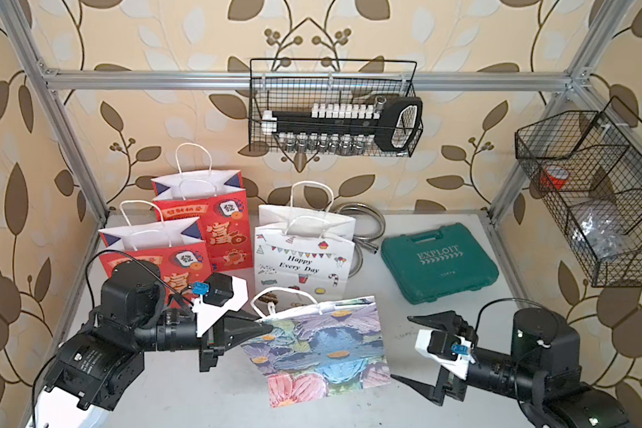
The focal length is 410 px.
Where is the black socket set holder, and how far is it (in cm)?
(388, 124), 84.9 cm
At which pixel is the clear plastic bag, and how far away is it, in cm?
(604, 234), 72.0 cm
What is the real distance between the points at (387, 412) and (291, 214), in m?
0.461
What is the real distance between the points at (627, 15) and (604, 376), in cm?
72.4
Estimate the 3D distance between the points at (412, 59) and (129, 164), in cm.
75.8
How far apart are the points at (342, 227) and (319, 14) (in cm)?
43.6
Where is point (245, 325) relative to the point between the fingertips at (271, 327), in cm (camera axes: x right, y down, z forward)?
-3.4, -0.9, -3.1
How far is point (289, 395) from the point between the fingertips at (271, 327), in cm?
18.2
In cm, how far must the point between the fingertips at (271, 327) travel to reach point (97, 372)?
23.2
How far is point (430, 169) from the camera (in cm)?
113.3
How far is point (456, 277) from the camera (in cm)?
102.4
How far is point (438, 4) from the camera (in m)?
0.828
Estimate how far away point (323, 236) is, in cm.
83.4
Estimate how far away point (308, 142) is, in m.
0.890
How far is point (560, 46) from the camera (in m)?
0.880
